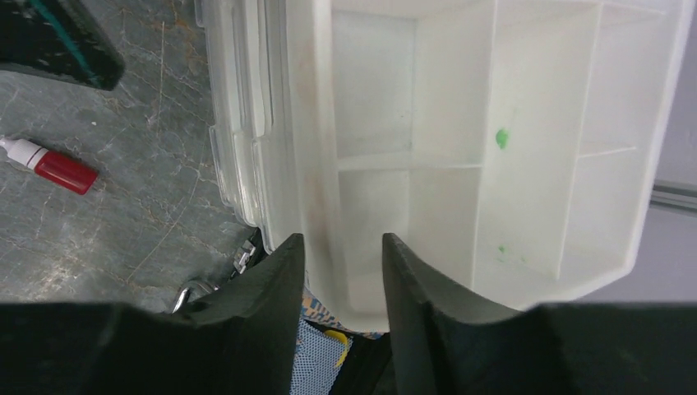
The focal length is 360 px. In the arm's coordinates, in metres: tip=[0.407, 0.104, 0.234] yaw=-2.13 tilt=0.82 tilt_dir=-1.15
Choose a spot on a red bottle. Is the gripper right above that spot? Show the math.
Red bottle: pixel (52, 164)
Spot straight below the gripper: (251, 185)
Offset right in the image ≈ -0.125 m
Offset up in the image ≈ 0.015 m
Image right, in the arm's axes = (cos(yaw), sin(yaw)) = (cos(-2.13), sin(-2.13)) = (-0.531, -0.848)
Image up, in the arm's axes = (-sin(yaw), cos(yaw)) = (0.848, -0.531)
Move = offset right × image right + offset up × image up = -0.125 × (-0.531, -0.848) + 0.015 × (0.848, -0.531) = (0.079, 0.098) m
Goal = tip + move = (0.407, 0.104) + (0.079, 0.098) = (0.486, 0.202) m
Distance to move = √(0.079² + 0.098²) = 0.126 m
Lined up (within 0.02 m)? 0.126 ≥ 0.02, so no
